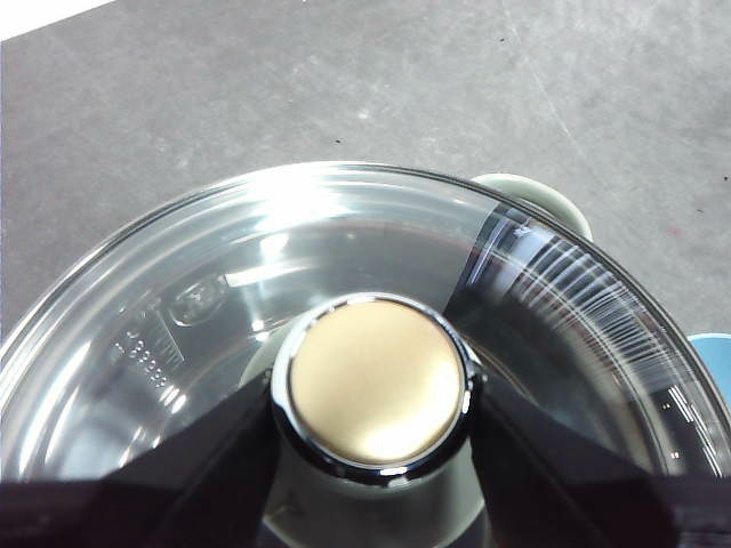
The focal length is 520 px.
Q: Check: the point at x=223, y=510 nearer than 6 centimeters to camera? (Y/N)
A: N
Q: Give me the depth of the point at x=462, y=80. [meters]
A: about 0.479 meters
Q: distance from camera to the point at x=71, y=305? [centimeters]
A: about 17.7 centimeters
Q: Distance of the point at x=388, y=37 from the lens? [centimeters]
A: about 50.9 centimeters
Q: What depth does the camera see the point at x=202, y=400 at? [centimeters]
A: about 19.5 centimeters
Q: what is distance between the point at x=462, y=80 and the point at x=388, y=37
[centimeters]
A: about 9.0 centimeters
